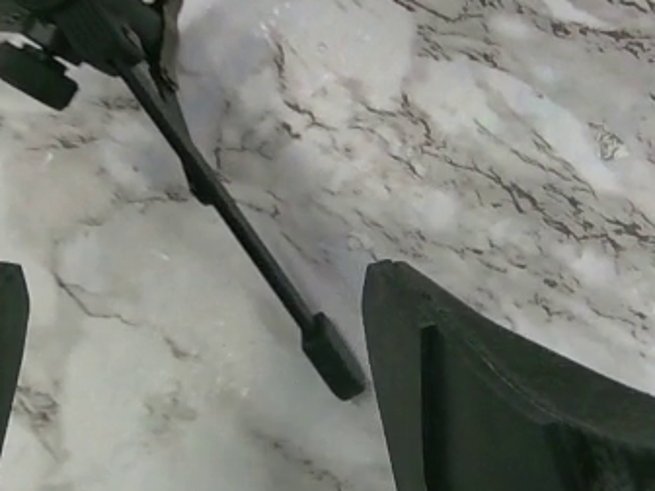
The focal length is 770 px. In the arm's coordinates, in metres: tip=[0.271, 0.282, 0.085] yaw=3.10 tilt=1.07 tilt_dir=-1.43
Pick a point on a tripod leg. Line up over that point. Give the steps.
Tripod leg: pixel (326, 347)
Where the gripper would land: (269, 289)
Error right in the picture ≈ 0.014 m
Error up in the picture ≈ -0.015 m
Picture right, in the arm's axes = (cos(yaw), sin(yaw)) = (cos(3.10), sin(3.10)) = (-0.999, 0.042)
Picture up, in the arm's axes = (-sin(yaw), cos(yaw)) = (-0.042, -0.999)
Move = error right · picture right + error up · picture up = 0.014 · (-0.999, 0.042) + (-0.015) · (-0.042, -0.999) = (-0.013, 0.016) m
Goal = tip + move = (0.271, 0.282) + (-0.013, 0.016) = (0.258, 0.298) m
Length of the move = √((-0.013)² + 0.016²) = 0.021 m
Already lined up (within 0.02 m)? 0.021 ≥ 0.02, so no
